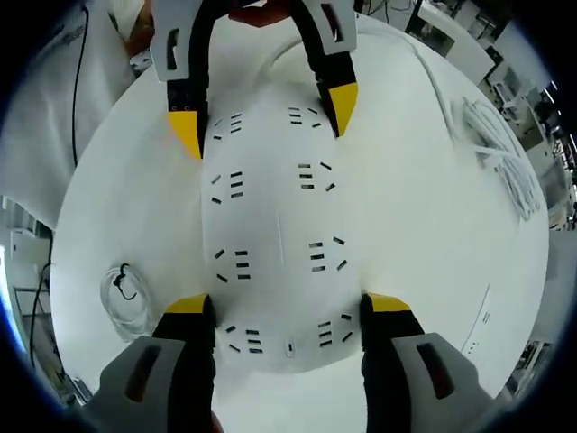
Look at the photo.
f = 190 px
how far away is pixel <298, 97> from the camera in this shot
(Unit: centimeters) approx. 12.0 cm
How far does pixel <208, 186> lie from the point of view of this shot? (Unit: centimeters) approx. 11.1 cm
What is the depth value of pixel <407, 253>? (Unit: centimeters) approx. 12.6 cm
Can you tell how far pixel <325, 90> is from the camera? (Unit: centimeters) approx. 9.9 cm
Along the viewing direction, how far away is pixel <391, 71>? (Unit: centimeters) approx. 16.5 cm
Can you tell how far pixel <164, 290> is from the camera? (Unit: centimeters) approx. 12.0 cm
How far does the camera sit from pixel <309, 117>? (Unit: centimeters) approx. 11.8 cm
